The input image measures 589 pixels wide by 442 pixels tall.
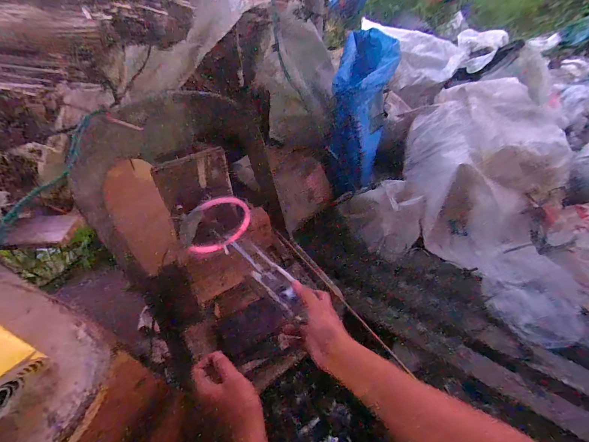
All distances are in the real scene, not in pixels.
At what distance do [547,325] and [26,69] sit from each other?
150.3 cm

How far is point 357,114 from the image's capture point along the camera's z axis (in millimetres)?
1005

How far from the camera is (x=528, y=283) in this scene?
1004 millimetres

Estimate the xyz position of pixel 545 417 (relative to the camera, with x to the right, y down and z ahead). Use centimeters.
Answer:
(68.0, 53.0, 78.6)

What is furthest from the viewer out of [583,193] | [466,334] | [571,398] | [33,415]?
[583,193]

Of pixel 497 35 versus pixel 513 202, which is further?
pixel 497 35

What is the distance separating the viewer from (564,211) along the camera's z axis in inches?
41.62

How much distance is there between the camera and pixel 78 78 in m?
0.58

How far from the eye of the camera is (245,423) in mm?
402

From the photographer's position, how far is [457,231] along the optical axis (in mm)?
1120

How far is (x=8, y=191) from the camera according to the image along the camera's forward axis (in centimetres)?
44.2

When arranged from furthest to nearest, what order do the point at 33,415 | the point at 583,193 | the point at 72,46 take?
the point at 583,193 → the point at 72,46 → the point at 33,415

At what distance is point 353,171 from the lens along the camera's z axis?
1.07 m

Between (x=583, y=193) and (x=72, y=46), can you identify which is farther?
(x=583, y=193)

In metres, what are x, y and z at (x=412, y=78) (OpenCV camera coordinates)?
(0.716, -0.862, 1.764)

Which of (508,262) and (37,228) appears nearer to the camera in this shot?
(37,228)

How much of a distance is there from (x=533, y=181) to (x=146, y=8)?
4.135 ft

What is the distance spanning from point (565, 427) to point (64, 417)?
1.10 meters

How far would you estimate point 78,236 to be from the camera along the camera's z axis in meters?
0.44

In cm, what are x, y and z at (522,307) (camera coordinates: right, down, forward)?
(76.5, 29.2, 97.5)

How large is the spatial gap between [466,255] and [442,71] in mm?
1188

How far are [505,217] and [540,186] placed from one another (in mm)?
148

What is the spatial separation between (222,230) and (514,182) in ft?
3.44
